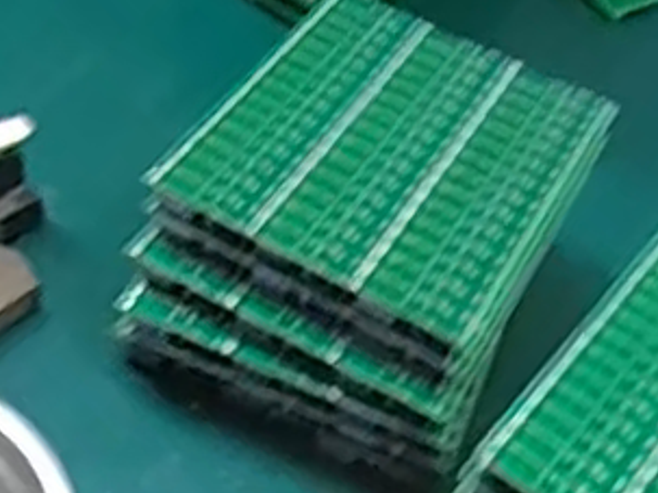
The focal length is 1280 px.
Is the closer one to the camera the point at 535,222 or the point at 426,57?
the point at 535,222

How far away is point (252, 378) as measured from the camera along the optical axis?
0.45m

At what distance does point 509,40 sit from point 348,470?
0.960 ft

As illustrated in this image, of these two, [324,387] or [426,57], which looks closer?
[324,387]

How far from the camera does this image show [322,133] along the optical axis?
0.47m

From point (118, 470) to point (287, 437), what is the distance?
6.4 cm

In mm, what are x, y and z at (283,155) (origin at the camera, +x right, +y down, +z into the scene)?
(-17, -33, 462)

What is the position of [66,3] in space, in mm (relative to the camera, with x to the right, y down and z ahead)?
(-220, -204, 1052)

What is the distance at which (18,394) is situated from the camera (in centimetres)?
46.2

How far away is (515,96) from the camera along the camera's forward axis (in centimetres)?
51.1

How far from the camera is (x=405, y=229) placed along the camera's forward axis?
0.45m

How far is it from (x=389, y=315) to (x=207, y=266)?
0.230 feet

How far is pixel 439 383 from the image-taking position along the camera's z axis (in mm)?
438

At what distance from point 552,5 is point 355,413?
33.7cm

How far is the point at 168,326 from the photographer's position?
1.487 ft

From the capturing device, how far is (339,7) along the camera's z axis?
0.53 metres

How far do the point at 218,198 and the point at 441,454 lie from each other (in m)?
0.12

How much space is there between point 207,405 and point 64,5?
2.157ft

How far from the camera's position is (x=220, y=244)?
0.45 m

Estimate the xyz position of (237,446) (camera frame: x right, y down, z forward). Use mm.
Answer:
(-34, 73, 473)
